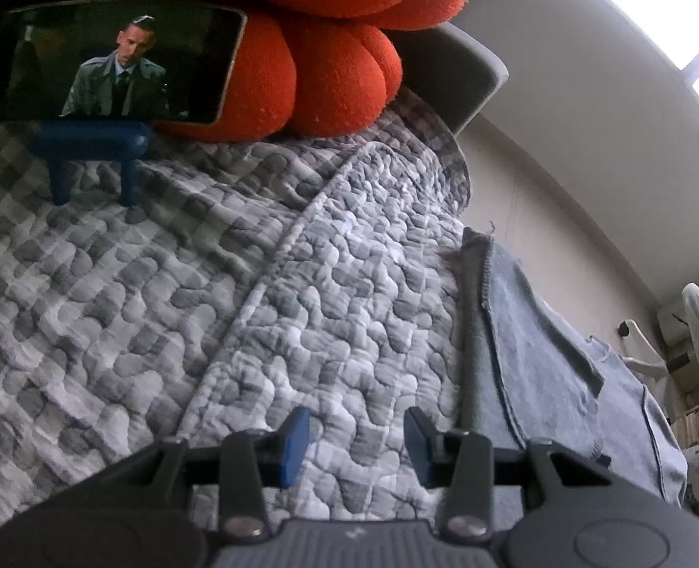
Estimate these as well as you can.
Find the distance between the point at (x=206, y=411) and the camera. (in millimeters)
It's roughly 168 mm from the lens.

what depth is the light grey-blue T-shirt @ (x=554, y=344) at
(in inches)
It's roughly 12.4 in from the lens.

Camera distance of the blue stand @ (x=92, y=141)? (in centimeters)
Around 17.6 cm.

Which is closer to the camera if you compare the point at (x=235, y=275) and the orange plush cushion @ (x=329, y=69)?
The nearer one is the point at (x=235, y=275).

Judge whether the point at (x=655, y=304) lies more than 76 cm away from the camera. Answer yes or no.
yes

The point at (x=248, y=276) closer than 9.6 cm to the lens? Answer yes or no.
no

